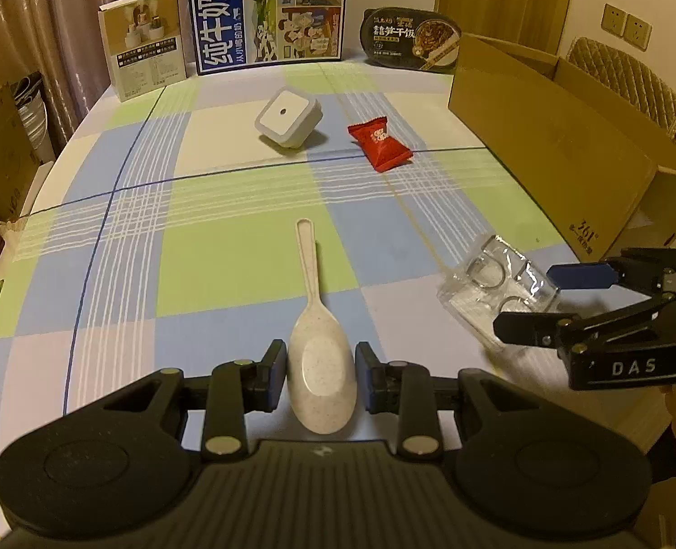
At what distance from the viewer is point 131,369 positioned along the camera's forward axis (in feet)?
0.61

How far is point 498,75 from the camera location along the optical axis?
0.32 m

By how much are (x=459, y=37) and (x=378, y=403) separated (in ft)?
2.29

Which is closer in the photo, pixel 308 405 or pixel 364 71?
pixel 308 405

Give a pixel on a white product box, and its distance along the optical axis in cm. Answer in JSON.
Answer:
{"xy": [146, 42], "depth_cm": 39.6}

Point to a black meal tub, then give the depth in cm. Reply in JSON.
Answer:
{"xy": [413, 38], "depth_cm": 52.1}

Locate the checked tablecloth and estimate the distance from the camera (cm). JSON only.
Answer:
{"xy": [221, 232], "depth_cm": 26.8}

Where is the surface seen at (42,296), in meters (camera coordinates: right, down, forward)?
(-0.255, 0.021, 0.210)

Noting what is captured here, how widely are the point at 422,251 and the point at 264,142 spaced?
0.725ft

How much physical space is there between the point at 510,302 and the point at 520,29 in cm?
94.5

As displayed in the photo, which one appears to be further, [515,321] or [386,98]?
[386,98]

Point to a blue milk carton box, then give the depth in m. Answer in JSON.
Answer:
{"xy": [267, 22], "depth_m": 0.467}

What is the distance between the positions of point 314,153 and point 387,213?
0.384 feet

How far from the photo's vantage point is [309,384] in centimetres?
14.0

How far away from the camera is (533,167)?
31.2 cm

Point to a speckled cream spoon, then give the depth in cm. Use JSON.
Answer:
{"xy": [317, 341], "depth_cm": 15.2}

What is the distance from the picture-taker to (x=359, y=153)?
0.35 meters

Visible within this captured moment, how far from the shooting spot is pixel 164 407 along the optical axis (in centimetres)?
7.2

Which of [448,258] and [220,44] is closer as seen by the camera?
[448,258]

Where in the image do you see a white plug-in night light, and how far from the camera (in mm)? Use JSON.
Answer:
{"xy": [289, 116], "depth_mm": 328}

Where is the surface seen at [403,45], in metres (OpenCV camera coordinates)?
(0.130, -0.436, 0.530)

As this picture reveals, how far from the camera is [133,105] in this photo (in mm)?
433

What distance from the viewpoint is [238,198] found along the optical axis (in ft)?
0.97
